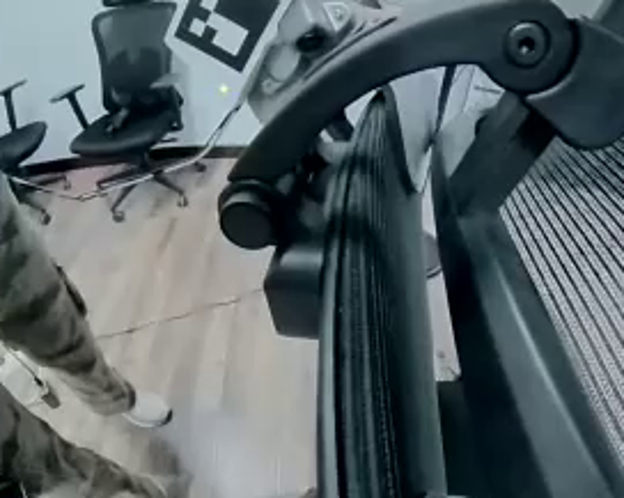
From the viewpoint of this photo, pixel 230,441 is 101.0 cm away.
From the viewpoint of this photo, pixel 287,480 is 90.7 cm away.
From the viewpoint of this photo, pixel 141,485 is 77.7 cm away.
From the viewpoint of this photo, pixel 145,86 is 192.8 cm away.
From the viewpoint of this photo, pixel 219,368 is 121.6 cm away.
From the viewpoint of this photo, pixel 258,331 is 133.7 cm away.
